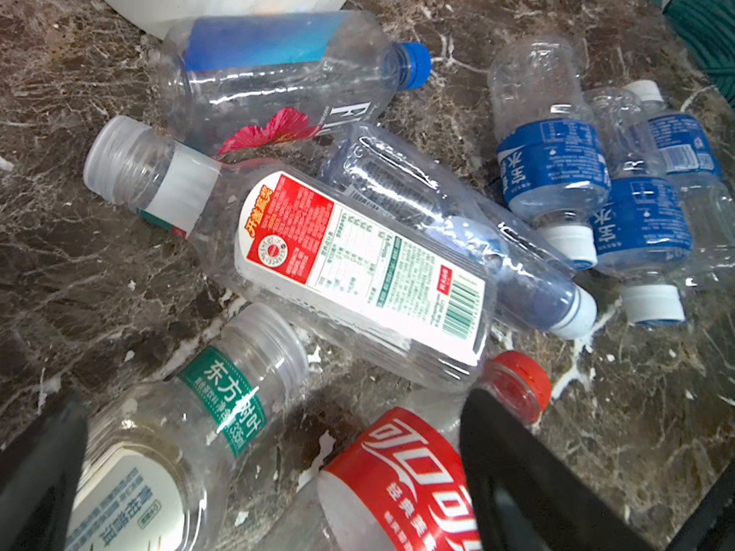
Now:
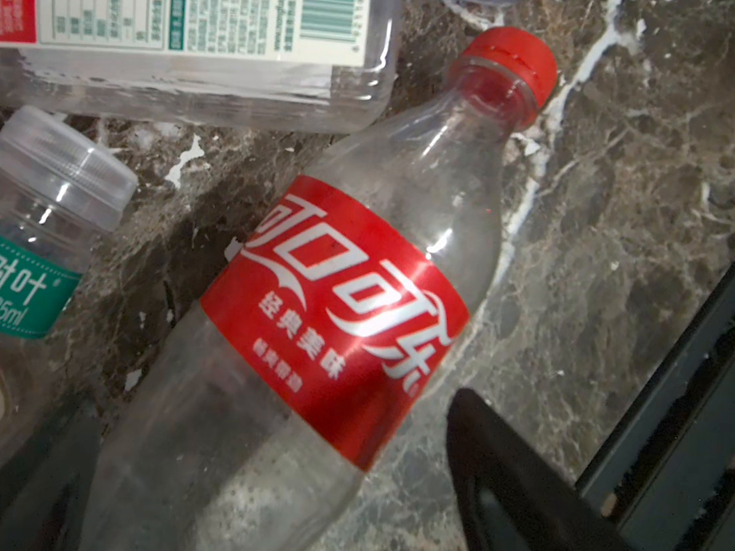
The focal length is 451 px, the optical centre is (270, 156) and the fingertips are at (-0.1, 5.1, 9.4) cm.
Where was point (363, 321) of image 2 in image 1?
[448, 521]
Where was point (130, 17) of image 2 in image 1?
[357, 291]
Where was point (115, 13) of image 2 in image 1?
[351, 286]
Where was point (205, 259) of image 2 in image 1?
[306, 440]
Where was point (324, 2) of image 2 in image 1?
[455, 322]
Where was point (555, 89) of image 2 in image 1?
[547, 404]
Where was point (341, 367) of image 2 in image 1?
[433, 548]
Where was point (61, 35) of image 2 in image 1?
[319, 286]
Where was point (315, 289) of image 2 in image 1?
[422, 490]
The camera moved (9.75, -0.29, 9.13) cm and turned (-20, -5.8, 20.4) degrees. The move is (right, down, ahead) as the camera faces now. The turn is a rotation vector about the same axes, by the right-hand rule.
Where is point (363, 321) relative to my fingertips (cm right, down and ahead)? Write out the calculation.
Same point in image 1: (448, 521)
Lens distortion: small
Without the rotation = (448, 521) rotated by (20, 5.8, -20.4) degrees = (547, 248)
Parallax in x = 547 - 363 = 184 px
Pixels from centre = 547 - 270 = 277 px
Depth = (focal length × move right - pixels from centre × move ahead) / parallax = (451 × 9.75 - 277 × 9.13) / 184 = (4397.25 - 2529.01) / 184 = 1868.24 / 184 = 10.2 cm
Right of the camera ≈ 2.1 cm
Down from the camera ≈ 3.5 cm
From the fingertips = (right, down, depth) - fingertips = (2.1, 3.5, 10.2) - (-0.1, 5.1, 9.4) = (2.2, -1.6, 0.8) cm
Is that point where the fingertips would close? maybe
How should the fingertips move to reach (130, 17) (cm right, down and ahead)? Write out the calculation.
Same point in image 1: (357, 291)
Lens distortion: small
Without the rotation = (357, 291) rotated by (20, 5.8, -20.4) degrees = (416, 88)
Parallax in x = 416 - 130 = 286 px
Pixels from centre = 416 - 270 = 146 px
Depth = (focal length × move right - pixels from centre × move ahead) / parallax = (451 × 9.75 - 146 × 9.13) / 286 = (4397.25 - 1332.98) / 286 = 3064.27 / 286 = 10.7 cm
Right of the camera ≈ -3.3 cm
Down from the camera ≈ -3.1 cm
From the fingertips = (right, down, depth) - fingertips = (-3.3, -3.1, 10.7) - (-0.1, 5.1, 9.4) = (-3.2, -8.2, 1.3) cm
Is that point where the fingertips would close? no
